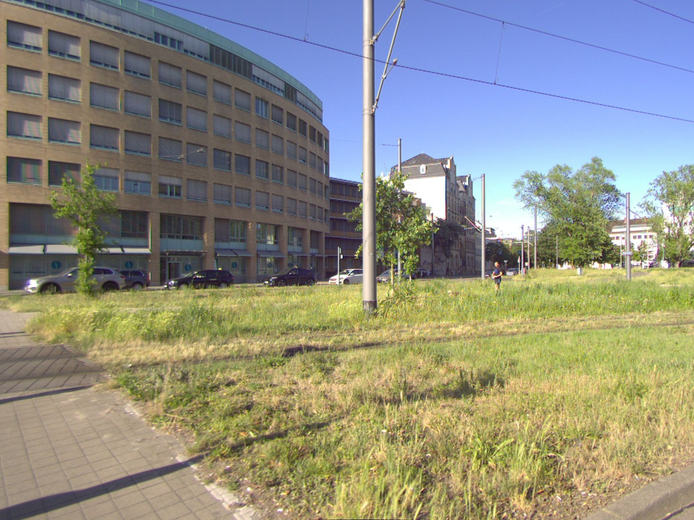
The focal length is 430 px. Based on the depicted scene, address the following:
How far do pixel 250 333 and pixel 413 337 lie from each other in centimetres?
332

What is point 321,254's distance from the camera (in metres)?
63.9

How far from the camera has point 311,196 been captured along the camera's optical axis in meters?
60.7

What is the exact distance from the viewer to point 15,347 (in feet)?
24.1

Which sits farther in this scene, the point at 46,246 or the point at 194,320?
the point at 46,246

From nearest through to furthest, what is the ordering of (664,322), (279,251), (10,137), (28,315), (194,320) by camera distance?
1. (194,320)
2. (664,322)
3. (28,315)
4. (10,137)
5. (279,251)

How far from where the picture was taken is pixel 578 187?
73.0 metres

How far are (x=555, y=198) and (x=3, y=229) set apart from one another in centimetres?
7782

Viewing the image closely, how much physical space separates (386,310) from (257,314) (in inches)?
127

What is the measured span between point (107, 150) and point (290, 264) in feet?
80.3

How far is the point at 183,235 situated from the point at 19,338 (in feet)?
139

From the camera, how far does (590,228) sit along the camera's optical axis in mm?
76074

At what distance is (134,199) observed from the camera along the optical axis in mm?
40334

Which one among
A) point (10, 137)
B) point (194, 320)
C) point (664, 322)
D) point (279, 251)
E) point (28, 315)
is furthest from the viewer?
point (279, 251)

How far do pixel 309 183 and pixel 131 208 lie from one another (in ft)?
82.7

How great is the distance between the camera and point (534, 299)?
521 inches

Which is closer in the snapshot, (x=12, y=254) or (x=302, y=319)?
(x=302, y=319)

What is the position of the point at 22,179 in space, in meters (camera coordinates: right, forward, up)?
(-26.14, 35.82, 6.24)

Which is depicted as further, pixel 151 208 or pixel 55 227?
pixel 151 208

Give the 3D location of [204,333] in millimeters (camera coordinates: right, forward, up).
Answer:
(-2801, 8581, -1394)

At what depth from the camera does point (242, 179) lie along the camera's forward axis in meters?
48.5

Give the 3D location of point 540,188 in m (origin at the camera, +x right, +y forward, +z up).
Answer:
(35.92, 77.62, 12.72)

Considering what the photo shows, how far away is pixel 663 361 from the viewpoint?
5377mm
